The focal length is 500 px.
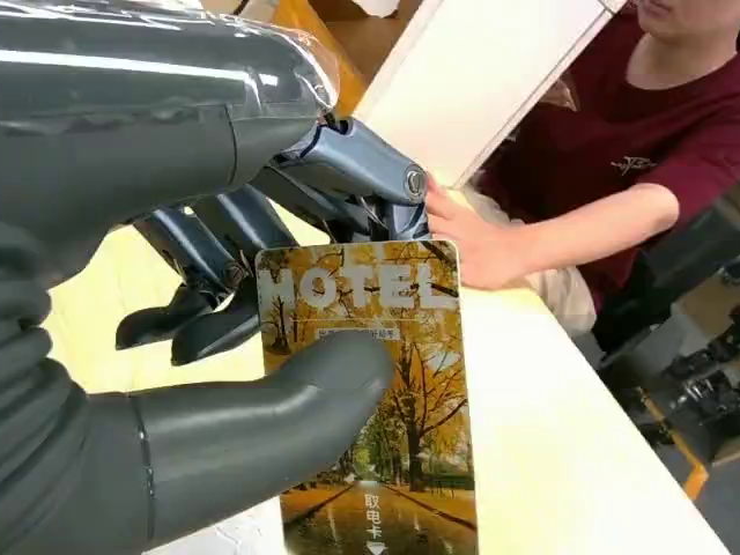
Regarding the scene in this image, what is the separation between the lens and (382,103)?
43.4 centimetres

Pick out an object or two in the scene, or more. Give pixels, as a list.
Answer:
- card (421, 399)

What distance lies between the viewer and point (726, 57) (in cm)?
56.8

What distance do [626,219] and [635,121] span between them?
0.212 metres

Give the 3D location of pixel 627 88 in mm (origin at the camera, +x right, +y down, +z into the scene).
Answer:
(340, -250, 638)

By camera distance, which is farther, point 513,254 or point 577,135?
point 577,135

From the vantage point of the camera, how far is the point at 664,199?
0.522 m

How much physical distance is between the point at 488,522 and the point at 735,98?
0.583 m

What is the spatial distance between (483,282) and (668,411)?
1.870 metres

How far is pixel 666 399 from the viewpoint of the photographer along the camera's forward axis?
75.50 inches

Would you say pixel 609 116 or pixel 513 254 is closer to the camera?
pixel 513 254

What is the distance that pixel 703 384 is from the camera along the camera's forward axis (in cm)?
183.9

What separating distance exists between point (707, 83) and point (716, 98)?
0.071ft

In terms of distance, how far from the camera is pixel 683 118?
1.964 feet

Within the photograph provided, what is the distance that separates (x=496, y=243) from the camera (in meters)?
0.470

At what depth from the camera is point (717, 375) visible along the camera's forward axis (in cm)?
178.5

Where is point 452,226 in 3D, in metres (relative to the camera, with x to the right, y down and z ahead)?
(0.078, -0.048, 0.466)
